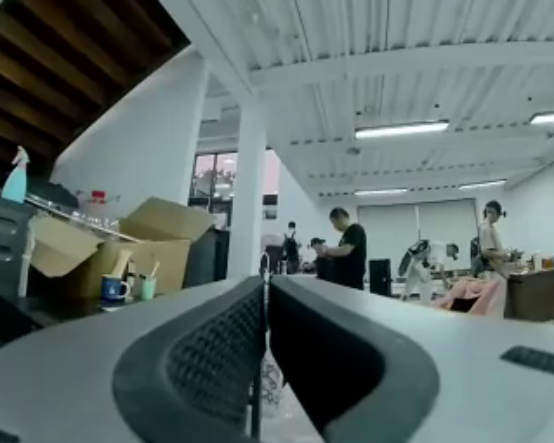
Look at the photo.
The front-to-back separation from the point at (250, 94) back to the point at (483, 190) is 3.49 m.
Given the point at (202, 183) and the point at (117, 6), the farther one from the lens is the point at (202, 183).
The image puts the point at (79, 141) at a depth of 2.21 m.
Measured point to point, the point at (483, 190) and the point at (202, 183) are 7.96 m apart.
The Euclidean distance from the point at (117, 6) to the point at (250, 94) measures 1.48 m.
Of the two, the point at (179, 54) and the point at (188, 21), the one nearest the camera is the point at (188, 21).
